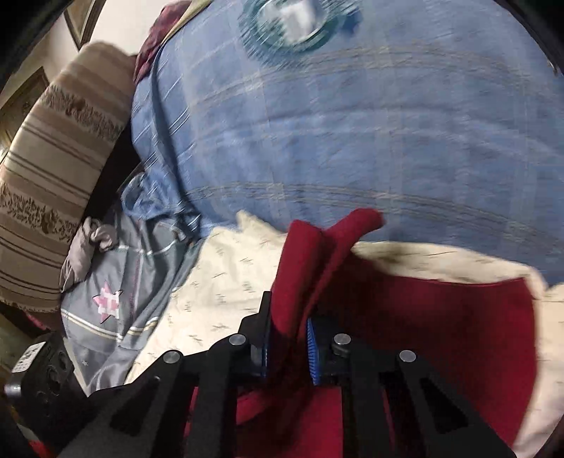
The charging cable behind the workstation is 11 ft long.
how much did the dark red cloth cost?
can't tell from the photo
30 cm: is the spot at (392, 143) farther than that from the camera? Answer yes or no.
no
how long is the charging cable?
11 ft
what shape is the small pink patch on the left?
It's star-shaped.
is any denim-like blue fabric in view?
Yes, there's blue denim-like fabric in view.
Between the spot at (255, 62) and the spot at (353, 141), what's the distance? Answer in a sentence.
As the crow flies, the spot at (255, 62) to the spot at (353, 141) is 16.5 cm.
